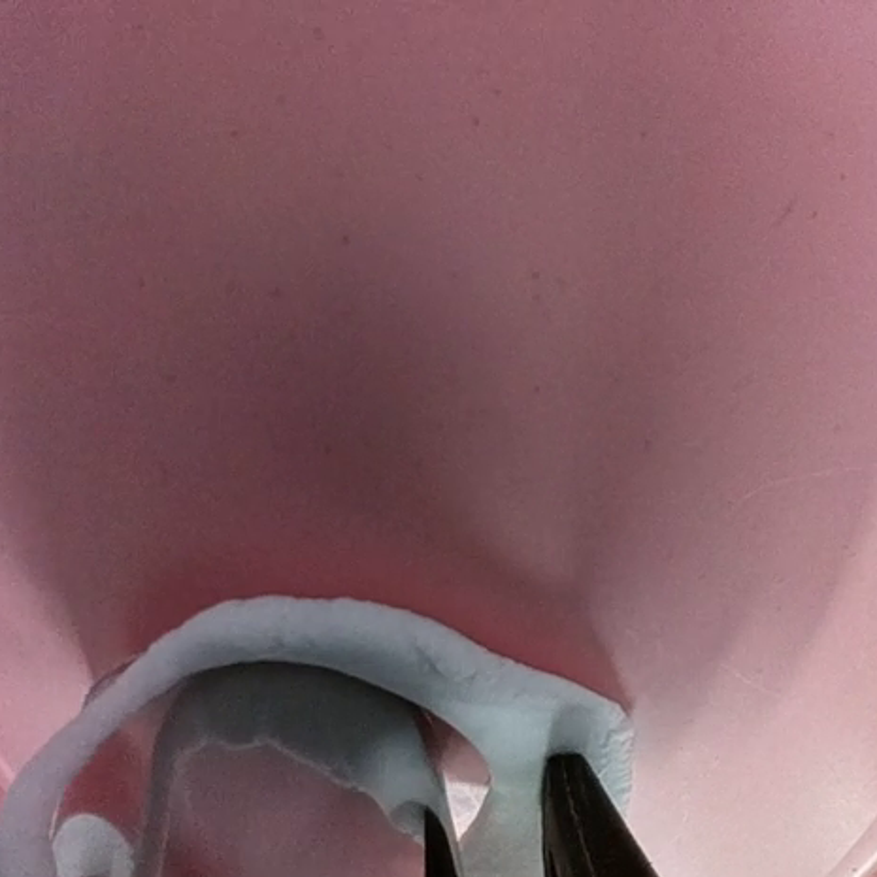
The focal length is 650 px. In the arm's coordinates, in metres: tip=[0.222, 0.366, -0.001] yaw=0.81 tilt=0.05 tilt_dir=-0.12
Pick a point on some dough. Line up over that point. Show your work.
Dough: pixel (332, 632)
Spot straight below the gripper: (501, 768)
Error right in the picture ≈ -0.021 m
Error up in the picture ≈ 0.035 m
Picture right, in the arm's axes = (cos(yaw), sin(yaw)) = (cos(0.81), sin(0.81)) = (0.689, 0.724)
Picture up, in the arm's axes = (-sin(yaw), cos(yaw)) = (-0.724, 0.689)
Move = error right × picture right + error up × picture up = -0.021 × (0.689, 0.724) + 0.035 × (-0.724, 0.689) = (-0.040, 0.009) m
Goal = tip + move = (0.222, 0.366) + (-0.040, 0.009) = (0.182, 0.375) m
Distance to move = √((-0.040)² + 0.009²) = 0.041 m
Lined up to begin with (within 0.02 m)? 0.041 ≥ 0.02, so no
